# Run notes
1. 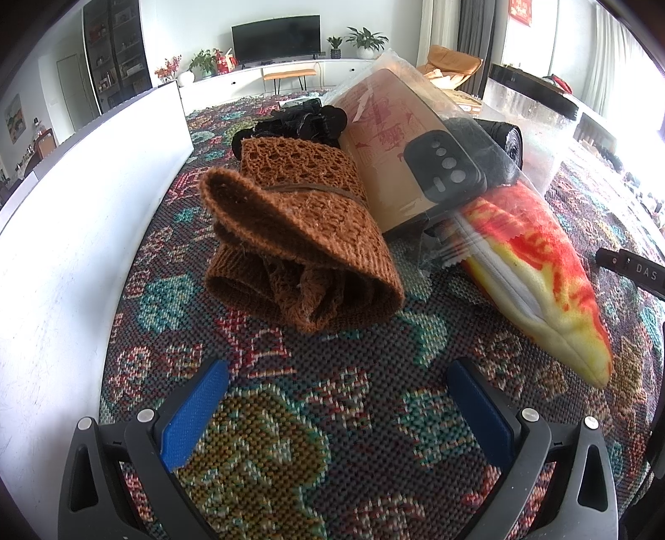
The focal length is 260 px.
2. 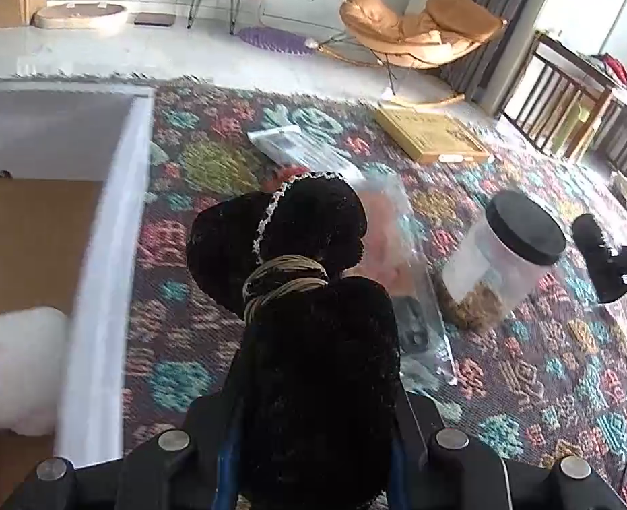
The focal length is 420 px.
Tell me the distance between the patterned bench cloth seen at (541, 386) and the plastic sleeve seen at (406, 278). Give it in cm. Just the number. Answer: 18.2
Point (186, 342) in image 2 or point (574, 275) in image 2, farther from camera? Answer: point (574, 275) in image 2
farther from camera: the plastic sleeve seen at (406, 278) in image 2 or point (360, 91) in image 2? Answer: point (360, 91) in image 2
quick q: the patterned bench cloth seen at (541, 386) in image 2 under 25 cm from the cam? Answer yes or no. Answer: No
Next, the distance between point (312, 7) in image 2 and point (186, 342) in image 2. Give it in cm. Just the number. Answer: 275.4
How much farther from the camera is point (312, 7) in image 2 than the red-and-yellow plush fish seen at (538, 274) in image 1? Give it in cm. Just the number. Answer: 234.6
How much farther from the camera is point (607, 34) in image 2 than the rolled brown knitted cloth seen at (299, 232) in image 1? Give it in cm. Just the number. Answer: 206.5
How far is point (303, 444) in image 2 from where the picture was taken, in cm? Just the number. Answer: 8.6
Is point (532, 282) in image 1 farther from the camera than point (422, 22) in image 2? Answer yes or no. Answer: No
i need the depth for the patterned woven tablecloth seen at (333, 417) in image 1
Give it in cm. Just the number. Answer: 9.5
